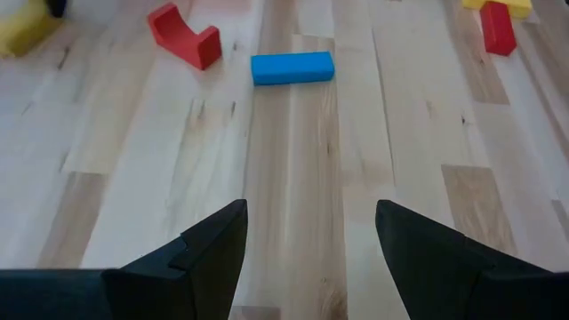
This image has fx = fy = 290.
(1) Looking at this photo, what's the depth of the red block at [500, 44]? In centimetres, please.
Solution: That's 31.1 centimetres.
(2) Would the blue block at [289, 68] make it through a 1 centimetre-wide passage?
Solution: No
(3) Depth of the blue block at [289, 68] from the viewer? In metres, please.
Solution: About 0.263 metres.
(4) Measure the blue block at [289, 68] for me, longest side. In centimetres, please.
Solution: I'd guess 7.6 centimetres.
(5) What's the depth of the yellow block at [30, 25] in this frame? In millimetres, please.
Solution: The camera is 260 millimetres from the yellow block at [30, 25].
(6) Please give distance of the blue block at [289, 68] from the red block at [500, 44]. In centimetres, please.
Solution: approx 24.0 centimetres
